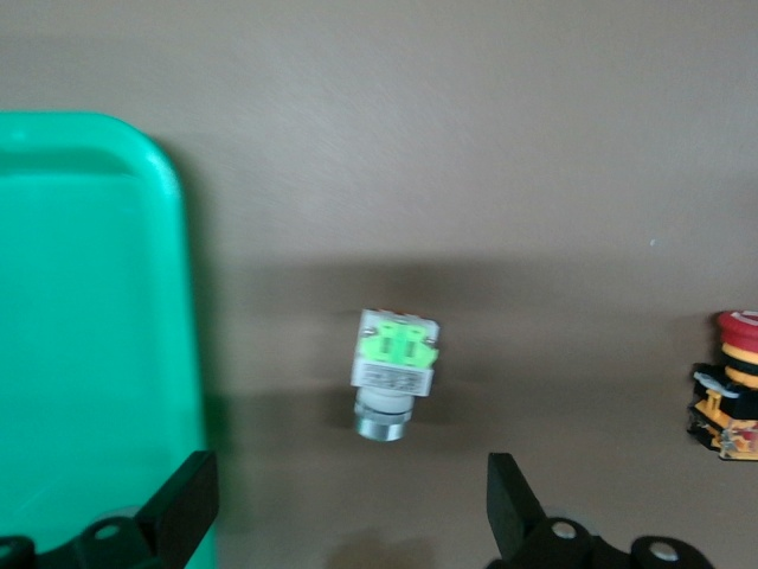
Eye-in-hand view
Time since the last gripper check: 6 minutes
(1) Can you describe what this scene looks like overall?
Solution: A robot gripper's two black fingers reach in from the bottom, over a plain grey-brown surface. A green tray fills much of the left side, a small white and bright green part with a silver end lies near the middle, and a part with a red top and black and yellow sections is at the right edge.
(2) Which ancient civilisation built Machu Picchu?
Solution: The Inca
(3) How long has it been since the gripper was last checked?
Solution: It has been 6 minutes since the last gripper check.
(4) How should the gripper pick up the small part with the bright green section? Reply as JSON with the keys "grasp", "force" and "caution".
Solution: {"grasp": "close the fingers on opposite sides of the white body", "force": "gentle but firm", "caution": "avoid squeezing hard or scraping the part along the surface"}
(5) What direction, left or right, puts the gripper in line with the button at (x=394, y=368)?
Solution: Right
